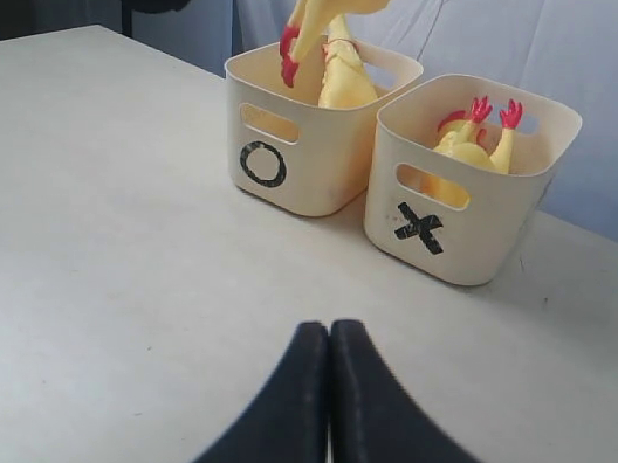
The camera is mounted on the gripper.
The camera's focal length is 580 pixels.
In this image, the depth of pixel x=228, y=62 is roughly 25.4 inches.
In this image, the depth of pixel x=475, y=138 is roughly 27.9 inches.
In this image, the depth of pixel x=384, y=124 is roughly 23.3 inches.
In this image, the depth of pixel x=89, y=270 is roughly 21.9 inches.
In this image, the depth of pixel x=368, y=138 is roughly 24.5 inches.
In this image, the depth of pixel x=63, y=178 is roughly 26.7 inches.
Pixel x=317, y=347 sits 4.0 inches from the camera.
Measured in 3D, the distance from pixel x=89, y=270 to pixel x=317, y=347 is 19.6 inches.
